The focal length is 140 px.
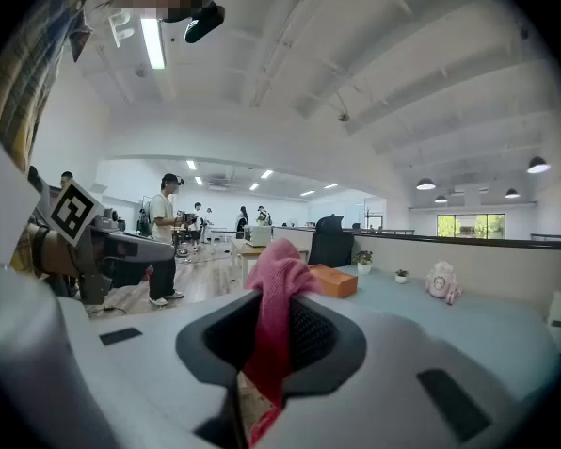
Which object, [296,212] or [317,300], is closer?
[317,300]

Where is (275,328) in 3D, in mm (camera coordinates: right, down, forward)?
(-3, 74, 88)

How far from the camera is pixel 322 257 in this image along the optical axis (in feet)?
4.158

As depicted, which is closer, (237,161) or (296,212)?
(237,161)

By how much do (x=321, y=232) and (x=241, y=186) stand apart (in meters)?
4.364

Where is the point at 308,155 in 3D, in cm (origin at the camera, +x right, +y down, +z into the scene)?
(63.6, -155.7, 299.5)

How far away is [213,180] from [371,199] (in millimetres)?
5846

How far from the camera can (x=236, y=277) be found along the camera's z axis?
8.290 feet

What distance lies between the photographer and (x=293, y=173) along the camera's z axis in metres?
2.992

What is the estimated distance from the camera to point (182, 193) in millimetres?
4412

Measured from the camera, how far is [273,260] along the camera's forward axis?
0.348ft

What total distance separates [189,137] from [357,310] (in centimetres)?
298.8

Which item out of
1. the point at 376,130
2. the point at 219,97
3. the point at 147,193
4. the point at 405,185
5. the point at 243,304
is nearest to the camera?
the point at 243,304

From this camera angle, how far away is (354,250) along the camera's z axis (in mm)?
1103

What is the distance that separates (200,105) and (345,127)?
350.1 cm

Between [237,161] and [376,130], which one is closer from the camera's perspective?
[237,161]

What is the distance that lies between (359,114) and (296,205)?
136.50 inches

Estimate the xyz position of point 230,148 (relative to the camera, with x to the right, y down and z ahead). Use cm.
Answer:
(-92.1, -140.0, 232.1)

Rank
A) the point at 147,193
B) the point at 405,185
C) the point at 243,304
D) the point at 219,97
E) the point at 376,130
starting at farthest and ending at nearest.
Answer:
the point at 405,185, the point at 147,193, the point at 376,130, the point at 219,97, the point at 243,304

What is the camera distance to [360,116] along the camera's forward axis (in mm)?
2612

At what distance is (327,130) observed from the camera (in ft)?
10.110

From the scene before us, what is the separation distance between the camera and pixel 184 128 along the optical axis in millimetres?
1928

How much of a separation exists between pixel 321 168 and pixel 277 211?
2435mm
